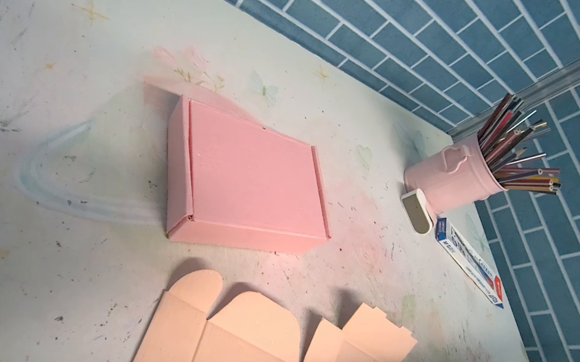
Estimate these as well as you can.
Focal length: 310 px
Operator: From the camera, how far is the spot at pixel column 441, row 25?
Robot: 57.8 centimetres
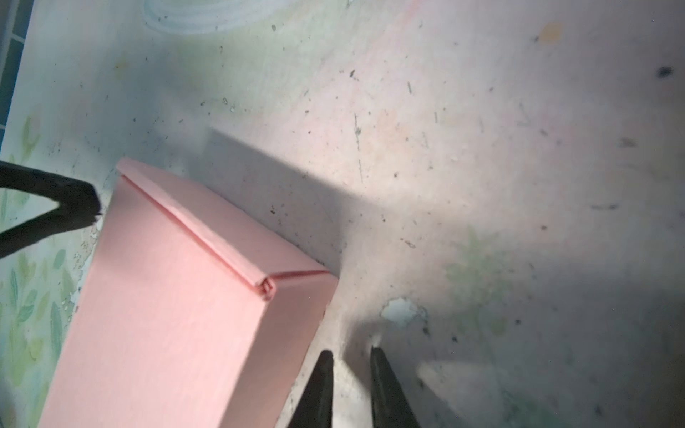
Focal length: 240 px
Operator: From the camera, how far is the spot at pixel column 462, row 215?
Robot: 9.0 centimetres
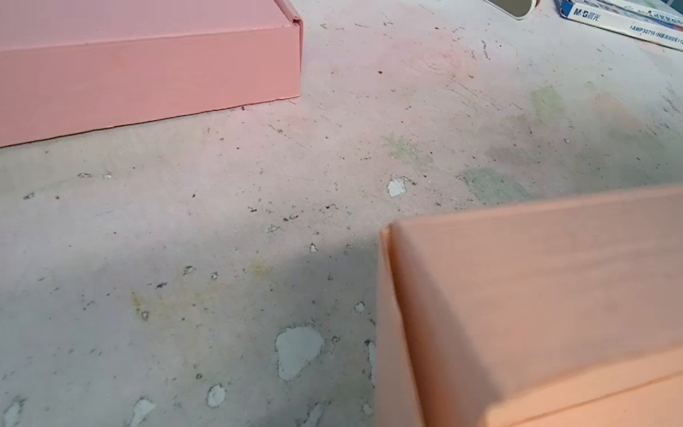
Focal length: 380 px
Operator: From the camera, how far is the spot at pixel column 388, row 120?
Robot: 25.3 centimetres
